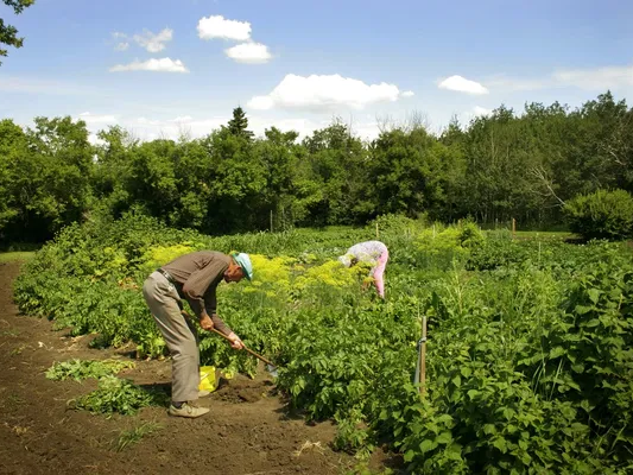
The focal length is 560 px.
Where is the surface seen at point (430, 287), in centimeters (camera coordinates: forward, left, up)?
(974, -198, -88)

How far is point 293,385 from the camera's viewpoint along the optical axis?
5908 mm

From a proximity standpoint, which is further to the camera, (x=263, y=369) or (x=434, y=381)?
(x=263, y=369)

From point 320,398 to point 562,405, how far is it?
240 cm

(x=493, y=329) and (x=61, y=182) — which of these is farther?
(x=61, y=182)

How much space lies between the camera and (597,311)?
4.18 meters

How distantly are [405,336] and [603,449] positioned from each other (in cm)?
266

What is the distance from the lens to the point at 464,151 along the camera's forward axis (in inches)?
1836

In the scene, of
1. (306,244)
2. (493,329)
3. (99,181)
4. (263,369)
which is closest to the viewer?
(493,329)

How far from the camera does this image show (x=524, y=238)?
25409 mm

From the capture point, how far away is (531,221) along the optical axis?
39.3 m

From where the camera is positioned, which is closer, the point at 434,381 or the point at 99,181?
the point at 434,381

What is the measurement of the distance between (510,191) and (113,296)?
33747 mm

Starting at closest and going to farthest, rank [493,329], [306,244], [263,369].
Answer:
[493,329] → [263,369] → [306,244]

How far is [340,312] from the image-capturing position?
7362 millimetres

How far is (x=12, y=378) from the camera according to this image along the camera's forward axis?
7.43 m

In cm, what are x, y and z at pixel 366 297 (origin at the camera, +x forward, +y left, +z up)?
(875, -78, -93)

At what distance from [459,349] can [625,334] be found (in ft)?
4.16

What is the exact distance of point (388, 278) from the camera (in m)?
11.3

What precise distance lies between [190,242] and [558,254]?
35.2 feet

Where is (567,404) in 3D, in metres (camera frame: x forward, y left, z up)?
(4.00, -1.79, -1.19)

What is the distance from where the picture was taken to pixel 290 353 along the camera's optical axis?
667 cm

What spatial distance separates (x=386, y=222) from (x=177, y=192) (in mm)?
13849
